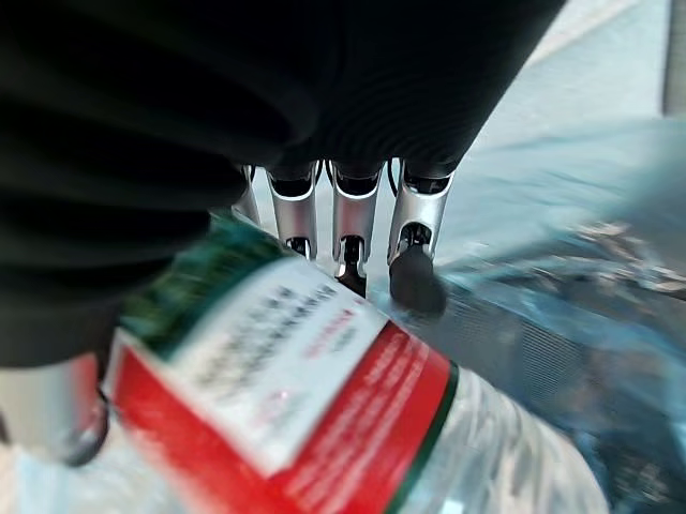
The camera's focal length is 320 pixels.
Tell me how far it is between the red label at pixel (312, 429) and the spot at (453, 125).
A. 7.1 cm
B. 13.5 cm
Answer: A. 7.1 cm
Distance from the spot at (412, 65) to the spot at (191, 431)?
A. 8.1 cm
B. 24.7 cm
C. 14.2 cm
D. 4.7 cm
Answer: A. 8.1 cm
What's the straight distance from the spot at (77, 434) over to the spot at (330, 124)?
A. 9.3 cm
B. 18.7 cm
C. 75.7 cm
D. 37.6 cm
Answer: A. 9.3 cm
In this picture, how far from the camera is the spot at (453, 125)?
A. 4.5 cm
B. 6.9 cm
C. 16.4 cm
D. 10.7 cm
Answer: B. 6.9 cm
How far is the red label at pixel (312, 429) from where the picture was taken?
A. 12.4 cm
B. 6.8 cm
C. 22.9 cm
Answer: B. 6.8 cm
